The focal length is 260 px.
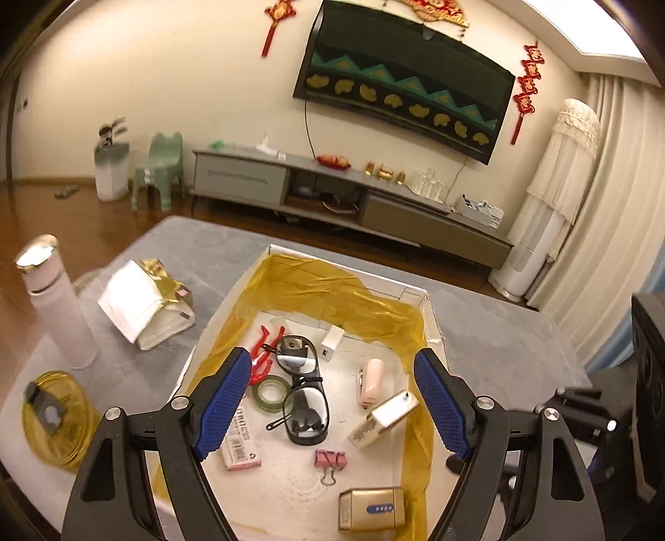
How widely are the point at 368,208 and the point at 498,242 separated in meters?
0.992

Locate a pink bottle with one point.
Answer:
[58, 308]

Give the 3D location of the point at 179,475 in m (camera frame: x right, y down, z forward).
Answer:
(-0.040, 0.051, 0.044)

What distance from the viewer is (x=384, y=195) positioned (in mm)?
1435

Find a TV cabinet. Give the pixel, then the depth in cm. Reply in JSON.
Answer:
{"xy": [353, 196], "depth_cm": 172.7}

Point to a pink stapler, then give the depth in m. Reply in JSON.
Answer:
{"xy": [371, 383], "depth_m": 0.289}

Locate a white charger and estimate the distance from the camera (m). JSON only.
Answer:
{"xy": [331, 342], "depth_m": 0.334}

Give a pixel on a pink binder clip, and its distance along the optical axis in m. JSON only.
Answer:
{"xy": [331, 460], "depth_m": 0.219}

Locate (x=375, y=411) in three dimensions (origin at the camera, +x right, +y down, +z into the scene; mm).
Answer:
(41, 122, 217)

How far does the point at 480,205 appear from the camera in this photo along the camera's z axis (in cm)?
169.4

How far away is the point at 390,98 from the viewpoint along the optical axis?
1.263m

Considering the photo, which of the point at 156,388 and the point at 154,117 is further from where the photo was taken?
the point at 154,117

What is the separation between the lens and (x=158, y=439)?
0.054 m

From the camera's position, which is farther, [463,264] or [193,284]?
[463,264]

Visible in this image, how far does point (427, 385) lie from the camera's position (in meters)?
0.099

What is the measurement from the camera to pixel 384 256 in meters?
1.648

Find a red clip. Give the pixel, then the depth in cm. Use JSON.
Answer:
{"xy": [266, 354], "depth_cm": 30.1}

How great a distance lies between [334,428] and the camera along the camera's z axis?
262mm

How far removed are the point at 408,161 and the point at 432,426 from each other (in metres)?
1.771

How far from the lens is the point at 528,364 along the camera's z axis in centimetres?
43.4

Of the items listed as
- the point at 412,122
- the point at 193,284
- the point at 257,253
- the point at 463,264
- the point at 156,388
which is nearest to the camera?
the point at 156,388

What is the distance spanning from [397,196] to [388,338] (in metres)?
1.252

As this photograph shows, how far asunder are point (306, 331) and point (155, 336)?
0.217m
